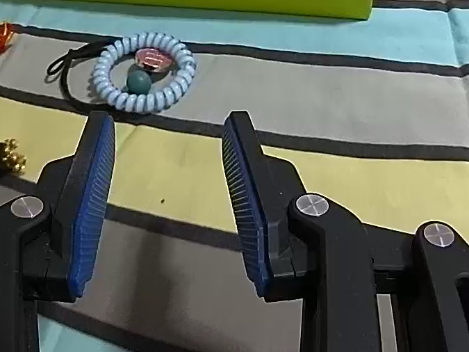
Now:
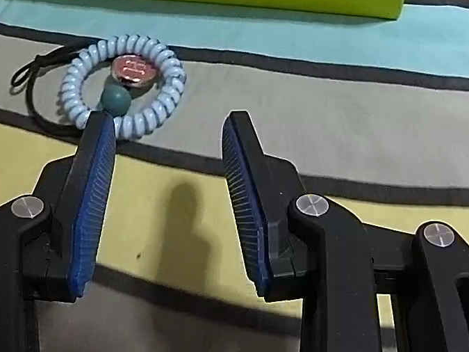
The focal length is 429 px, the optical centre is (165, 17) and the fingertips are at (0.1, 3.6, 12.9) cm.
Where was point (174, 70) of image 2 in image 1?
[187, 58]
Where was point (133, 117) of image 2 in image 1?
[155, 94]
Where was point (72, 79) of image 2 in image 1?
[102, 66]
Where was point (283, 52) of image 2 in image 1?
[274, 45]
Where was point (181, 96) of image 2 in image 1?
[193, 78]
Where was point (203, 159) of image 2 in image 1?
[211, 126]
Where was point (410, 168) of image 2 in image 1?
[378, 131]
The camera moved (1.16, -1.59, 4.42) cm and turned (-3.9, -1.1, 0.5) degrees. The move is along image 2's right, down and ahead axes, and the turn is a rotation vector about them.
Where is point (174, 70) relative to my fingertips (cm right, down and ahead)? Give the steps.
In image 1: (187, 58)
Lens distortion: small
With the camera's turn undone = (187, 58) rotated by (3.9, 1.1, -0.5) degrees = (195, 28)
Disparity in y = 28 − 70 = -42 px
Pixels from centre = 28 − 17 = 11 px
Depth = (focal length × move down − pixels from centre × move ahead) / disparity = (429 × (-1.59) − 11 × 4.42) / (-42) = (-682.11 − 48.62) / (-42) = -730.73 / (-42) = 17.4 cm
Right of the camera = (x − centre x) × depth / focal length = (174 − 165) × 17.4 / 429 = 0.4 cm
Down from the camera = (y − centre y) × depth / focal length = (70 − 17) × 17.4 / 429 = 2.1 cm
From the fingertips = (right, down, depth) − fingertips = (0.4, 2.1, 17.4) − (0.1, 3.6, 12.9) = (0.3, -1.5, 4.5) cm
Between the fingers? no
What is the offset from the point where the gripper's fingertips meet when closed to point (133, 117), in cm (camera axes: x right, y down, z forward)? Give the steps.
In image 1: (155, 94)
Lens distortion: small
With the camera's turn undone = (155, 94) rotated by (3.9, 1.1, -0.5) degrees = (164, 64)
Disparity in y = 64 − 117 = -53 px
Pixels from centre = 64 − 17 = 47 px
Depth = (focal length × move down − pixels from centre × move ahead) / disparity = (429 × (-1.59) − 47 × 4.42) / (-53) = (-682.11 − 207.74) / (-53) = -889.85 / (-53) = 16.8 cm
Right of the camera = (x − centre x) × depth / focal length = (133 − 165) × 16.8 / 429 = -1.3 cm
Down from the camera = (y − centre y) × depth / focal length = (117 − 17) × 16.8 / 429 = 3.9 cm
From the fingertips = (right, down, depth) − fingertips = (-1.3, 3.9, 16.8) − (0.1, 3.6, 12.9) = (-1.4, 0.3, 3.9) cm
Between the fingers? no
